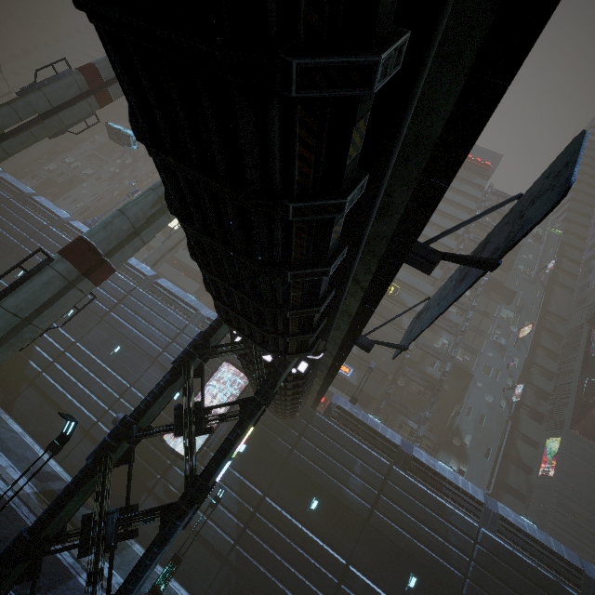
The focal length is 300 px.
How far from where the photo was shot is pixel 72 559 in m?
13.0

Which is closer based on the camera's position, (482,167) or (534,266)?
(534,266)

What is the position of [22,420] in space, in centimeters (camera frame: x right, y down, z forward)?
(-1876, 841, 2031)

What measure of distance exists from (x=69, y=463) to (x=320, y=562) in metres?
16.8

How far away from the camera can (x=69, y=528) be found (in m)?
14.5

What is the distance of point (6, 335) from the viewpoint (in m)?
11.3

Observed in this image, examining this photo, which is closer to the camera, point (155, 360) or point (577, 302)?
point (155, 360)

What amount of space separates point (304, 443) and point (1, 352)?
1656cm

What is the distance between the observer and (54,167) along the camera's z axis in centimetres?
5266

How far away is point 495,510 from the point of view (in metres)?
19.2

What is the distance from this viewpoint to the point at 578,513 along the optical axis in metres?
28.1

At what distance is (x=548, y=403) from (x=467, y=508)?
25473 millimetres

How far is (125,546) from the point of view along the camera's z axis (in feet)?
53.5

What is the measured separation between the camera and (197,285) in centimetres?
3900

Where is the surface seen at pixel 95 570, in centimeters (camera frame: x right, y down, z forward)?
(-452, 610, 665)

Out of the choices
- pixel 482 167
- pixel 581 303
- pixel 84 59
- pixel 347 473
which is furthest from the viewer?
pixel 84 59

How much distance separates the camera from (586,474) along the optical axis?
29688 millimetres

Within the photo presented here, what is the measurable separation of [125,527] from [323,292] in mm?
8195

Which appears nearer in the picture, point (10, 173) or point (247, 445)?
point (247, 445)

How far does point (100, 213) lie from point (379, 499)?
189ft

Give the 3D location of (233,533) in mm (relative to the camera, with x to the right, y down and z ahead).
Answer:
(-3776, 13975, 17641)

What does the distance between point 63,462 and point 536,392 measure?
48182 mm

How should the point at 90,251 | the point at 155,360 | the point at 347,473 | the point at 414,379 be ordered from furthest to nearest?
the point at 414,379 → the point at 155,360 → the point at 347,473 → the point at 90,251
